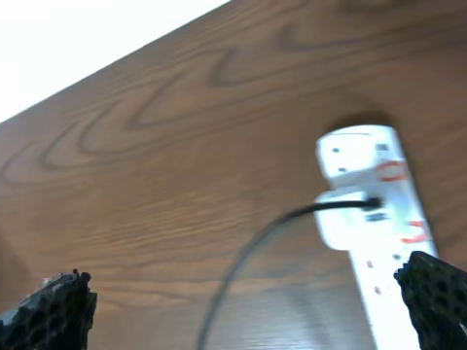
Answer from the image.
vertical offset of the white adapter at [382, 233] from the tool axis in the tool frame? Down: 7 centimeters
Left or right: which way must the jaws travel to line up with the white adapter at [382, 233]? Right
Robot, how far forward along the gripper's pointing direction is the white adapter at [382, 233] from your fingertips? Approx. 13 centimeters
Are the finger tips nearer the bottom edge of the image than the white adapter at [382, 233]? Yes
